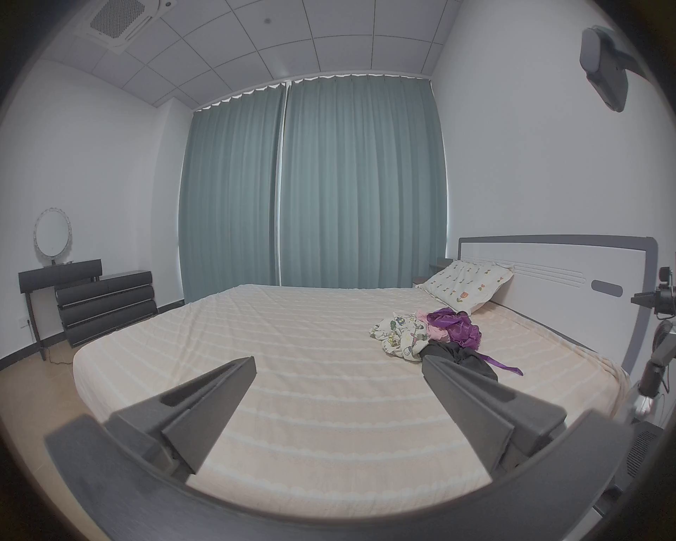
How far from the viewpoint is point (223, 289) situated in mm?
2050

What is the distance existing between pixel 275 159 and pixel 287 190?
41.4 cm

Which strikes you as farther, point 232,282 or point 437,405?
point 232,282

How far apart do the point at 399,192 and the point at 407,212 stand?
8.45 inches

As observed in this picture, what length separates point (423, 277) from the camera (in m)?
1.867

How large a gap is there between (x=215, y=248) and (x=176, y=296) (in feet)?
3.223

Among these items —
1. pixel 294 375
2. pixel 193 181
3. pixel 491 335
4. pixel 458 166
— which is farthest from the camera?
pixel 193 181

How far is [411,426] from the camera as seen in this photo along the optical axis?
0.973 ft

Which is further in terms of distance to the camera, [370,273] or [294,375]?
[370,273]

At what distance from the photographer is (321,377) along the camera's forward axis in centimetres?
47.2

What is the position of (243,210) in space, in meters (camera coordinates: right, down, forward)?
(-1.069, -0.681, 1.892)

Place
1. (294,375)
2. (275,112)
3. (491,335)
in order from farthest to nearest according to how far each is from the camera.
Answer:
(275,112) → (491,335) → (294,375)

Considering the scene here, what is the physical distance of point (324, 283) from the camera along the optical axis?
1928mm

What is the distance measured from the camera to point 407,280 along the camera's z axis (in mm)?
1891

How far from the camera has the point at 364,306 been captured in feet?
3.587

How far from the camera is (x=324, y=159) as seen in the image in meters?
1.747

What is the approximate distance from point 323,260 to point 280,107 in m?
1.941

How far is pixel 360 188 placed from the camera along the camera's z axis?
1759 millimetres

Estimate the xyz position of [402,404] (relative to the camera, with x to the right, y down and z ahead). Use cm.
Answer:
(15.6, 32.1, 36.4)

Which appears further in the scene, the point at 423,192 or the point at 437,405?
the point at 423,192

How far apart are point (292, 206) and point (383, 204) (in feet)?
3.119

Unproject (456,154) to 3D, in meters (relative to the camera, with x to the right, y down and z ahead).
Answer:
(1.135, -1.104, 1.364)

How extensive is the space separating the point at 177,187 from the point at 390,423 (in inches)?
124.19
